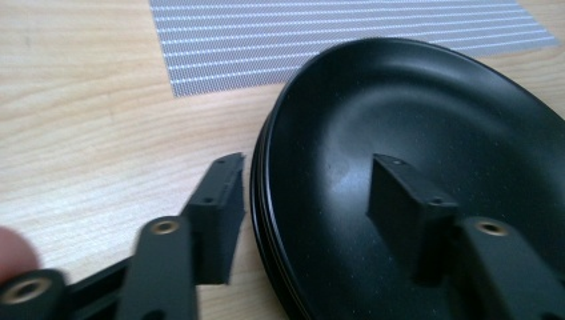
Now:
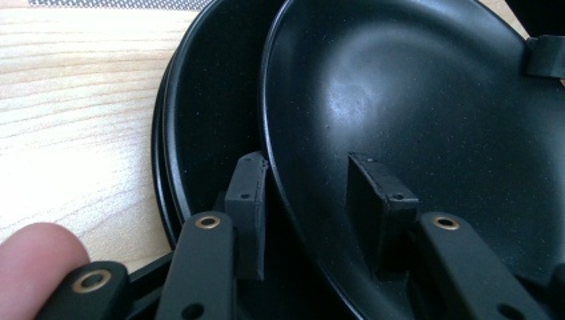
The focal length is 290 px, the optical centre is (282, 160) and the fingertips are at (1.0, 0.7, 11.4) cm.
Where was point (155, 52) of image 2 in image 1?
[249, 119]
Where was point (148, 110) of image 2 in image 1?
[245, 163]
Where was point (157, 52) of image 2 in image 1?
[251, 119]
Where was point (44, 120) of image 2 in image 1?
[181, 173]
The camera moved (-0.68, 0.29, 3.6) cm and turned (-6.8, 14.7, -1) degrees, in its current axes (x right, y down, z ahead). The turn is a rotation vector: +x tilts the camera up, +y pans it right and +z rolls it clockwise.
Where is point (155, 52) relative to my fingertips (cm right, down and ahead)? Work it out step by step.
Match in image 1: (249, 119)
Lens distortion: small
Without the rotation = (249, 119) rotated by (6.8, -14.7, 1) degrees = (169, 78)
Parallax in y = 78 - 52 = 26 px
Pixels from centre = 78 - 160 = -82 px
Depth = (focal length * move down - pixels from centre * move ahead) / parallax = (290 * 0.29 - (-82) * 3.6) / 26 = (84.1 - (-295.2)) / 26 = 379.3 / 26 = 14.6 cm
Right of the camera = (x - centre x) * depth / focal length = (155 - 282) * 14.6 / 290 = -6.4 cm
Down from the camera = (y - centre y) * depth / focal length = (52 - 160) * 14.6 / 290 = -5.4 cm
Offset = (right, down, depth) - fingertips = (-6.4, -5.4, 14.6) - (1.0, 0.7, 11.4) = (-7.4, -6.1, 3.2) cm
If I closed now, would that point be between the fingertips? no
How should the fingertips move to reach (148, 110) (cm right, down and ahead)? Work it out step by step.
Match in image 1: (245, 163)
Lens distortion: small
Without the rotation = (245, 163) rotated by (6.8, -14.7, 1) degrees = (165, 126)
Parallax in x = 165 - 148 = 17 px
Pixels from centre = 165 - 282 = -117 px
Depth = (focal length * move right - pixels from centre * move ahead) / parallax = (290 * (-0.68) - (-117) * 3.6) / 17 = (-197.2 - (-421.2)) / 17 = 224 / 17 = 13.2 cm
Right of the camera = (x - centre x) * depth / focal length = (148 - 282) * 13.2 / 290 = -6.1 cm
Down from the camera = (y - centre y) * depth / focal length = (110 - 160) * 13.2 / 290 = -2.3 cm
Offset = (right, down, depth) - fingertips = (-6.1, -2.3, 13.2) - (1.0, 0.7, 11.4) = (-7.1, -3.0, 1.8) cm
If I closed now, would that point be between the fingertips? no
